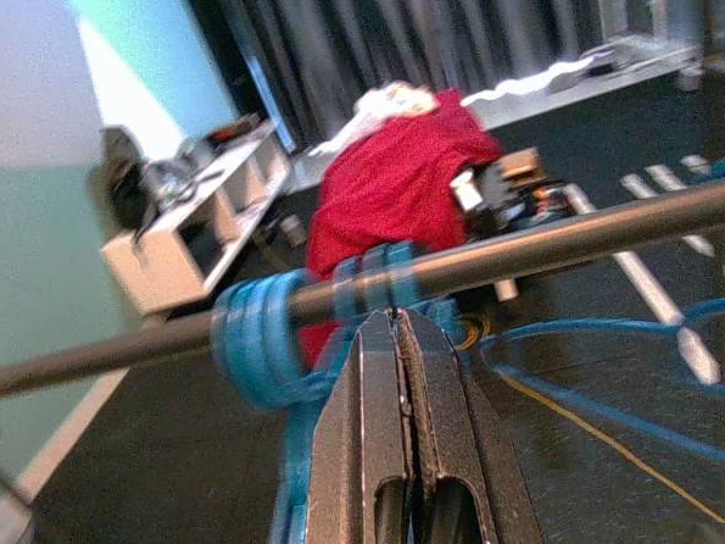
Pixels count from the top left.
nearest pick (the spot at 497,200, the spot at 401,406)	the spot at 401,406
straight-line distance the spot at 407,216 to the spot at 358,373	115.9 cm
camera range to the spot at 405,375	8.9 cm
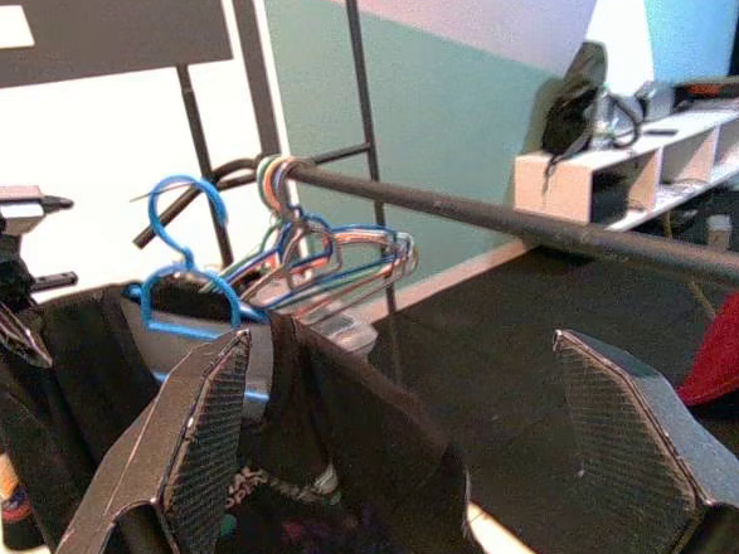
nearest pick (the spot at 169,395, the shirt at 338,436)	the spot at 169,395
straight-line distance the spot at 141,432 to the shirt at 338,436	35.4 cm
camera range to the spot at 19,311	41.7 cm
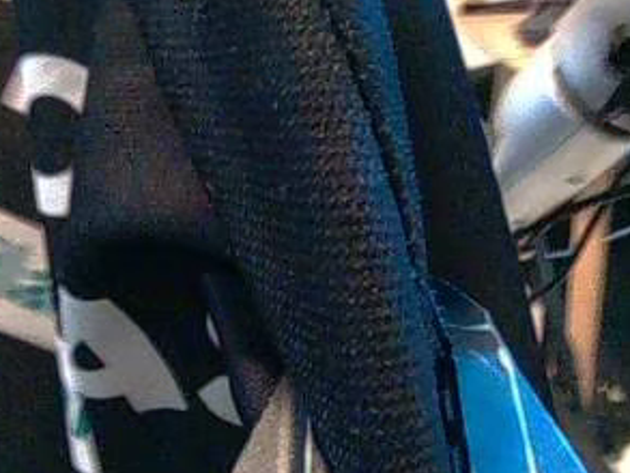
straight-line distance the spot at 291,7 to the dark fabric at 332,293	2.3 cm
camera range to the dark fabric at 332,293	6.9 cm
